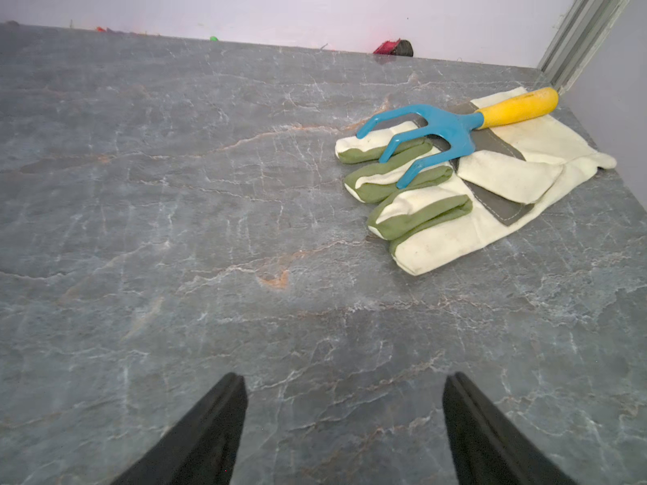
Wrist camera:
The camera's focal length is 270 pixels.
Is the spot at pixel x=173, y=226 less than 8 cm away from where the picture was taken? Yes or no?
No

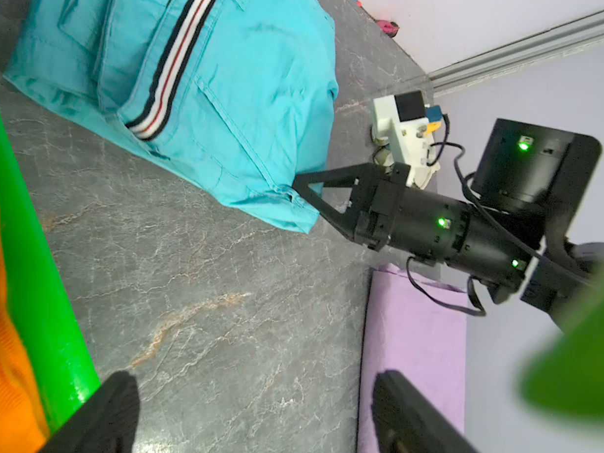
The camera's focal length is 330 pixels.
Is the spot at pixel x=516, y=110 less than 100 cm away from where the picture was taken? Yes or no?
Yes

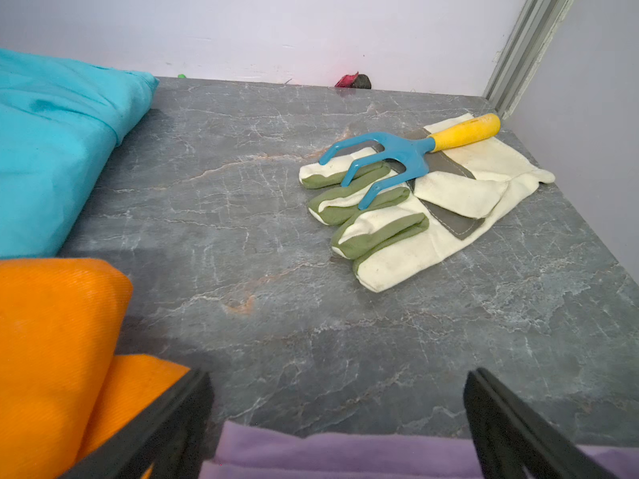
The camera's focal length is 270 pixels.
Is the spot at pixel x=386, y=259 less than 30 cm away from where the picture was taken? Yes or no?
Yes

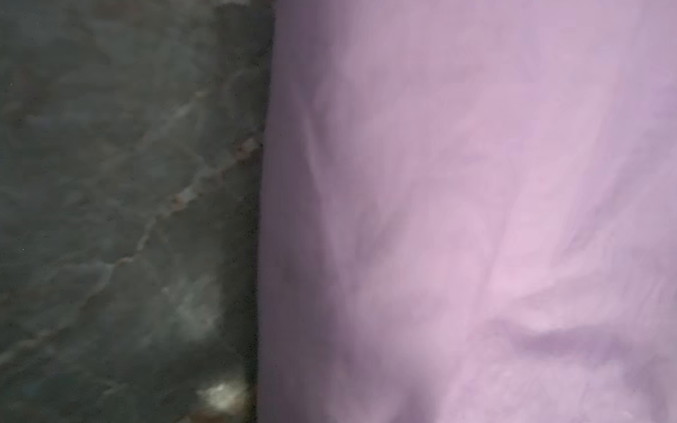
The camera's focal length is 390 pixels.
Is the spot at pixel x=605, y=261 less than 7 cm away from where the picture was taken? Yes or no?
No

